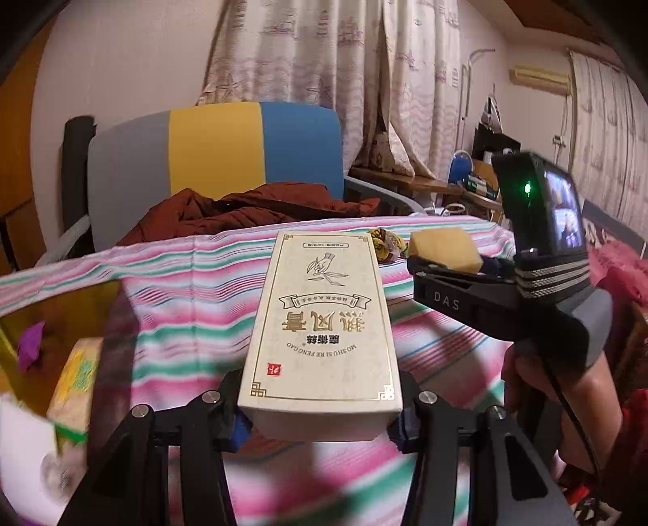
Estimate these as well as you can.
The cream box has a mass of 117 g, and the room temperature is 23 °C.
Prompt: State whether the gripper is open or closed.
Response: The gripper is open, with its jaws spread to either side of the box.

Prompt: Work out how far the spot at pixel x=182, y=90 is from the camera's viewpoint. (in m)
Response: 0.756 metres

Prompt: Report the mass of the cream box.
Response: The cream box has a mass of 117 g.

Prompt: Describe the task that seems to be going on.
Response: A hand-held gripper is being used to pick up or move a cream box over a striped cloth.

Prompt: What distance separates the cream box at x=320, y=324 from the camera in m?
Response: 0.088 metres

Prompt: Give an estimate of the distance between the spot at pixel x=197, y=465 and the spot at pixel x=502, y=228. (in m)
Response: 0.899 metres

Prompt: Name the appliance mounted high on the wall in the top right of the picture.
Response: An air conditioner

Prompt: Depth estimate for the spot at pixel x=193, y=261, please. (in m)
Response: 0.321 metres

